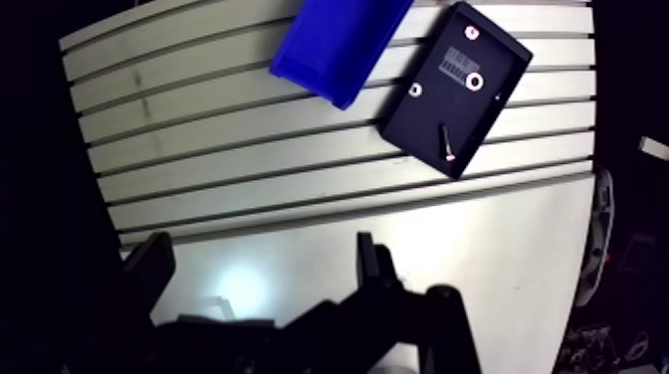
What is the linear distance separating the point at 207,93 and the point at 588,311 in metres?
2.47

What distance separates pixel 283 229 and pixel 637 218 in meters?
2.17

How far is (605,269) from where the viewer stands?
1807 mm

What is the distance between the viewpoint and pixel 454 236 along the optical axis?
0.56 metres

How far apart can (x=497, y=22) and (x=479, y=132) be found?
15.8 centimetres

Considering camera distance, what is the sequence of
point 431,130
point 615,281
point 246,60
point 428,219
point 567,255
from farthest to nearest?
1. point 615,281
2. point 567,255
3. point 428,219
4. point 431,130
5. point 246,60

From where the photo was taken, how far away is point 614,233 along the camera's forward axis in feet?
5.60

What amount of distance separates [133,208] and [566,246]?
72.4 centimetres

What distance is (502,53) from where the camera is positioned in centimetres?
45.4

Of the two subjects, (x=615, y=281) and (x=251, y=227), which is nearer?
(x=251, y=227)

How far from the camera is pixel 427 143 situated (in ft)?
1.65

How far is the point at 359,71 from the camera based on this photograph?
1.396 ft

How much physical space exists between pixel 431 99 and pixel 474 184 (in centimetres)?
14.7

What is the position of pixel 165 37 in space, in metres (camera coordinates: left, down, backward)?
(0.219, -0.212, -0.440)

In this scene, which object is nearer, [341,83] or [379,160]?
[341,83]

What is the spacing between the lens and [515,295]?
2.002 ft

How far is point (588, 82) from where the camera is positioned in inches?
18.60

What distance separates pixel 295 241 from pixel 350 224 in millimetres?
84

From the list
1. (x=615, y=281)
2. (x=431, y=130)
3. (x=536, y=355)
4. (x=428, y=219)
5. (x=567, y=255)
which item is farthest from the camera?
(x=615, y=281)

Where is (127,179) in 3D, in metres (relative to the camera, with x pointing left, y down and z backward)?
(0.305, -0.027, -0.516)

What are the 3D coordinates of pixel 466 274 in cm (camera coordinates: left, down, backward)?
(-22.1, 12.5, -58.5)

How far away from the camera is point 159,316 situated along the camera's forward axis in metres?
0.60

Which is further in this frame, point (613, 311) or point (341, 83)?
point (613, 311)
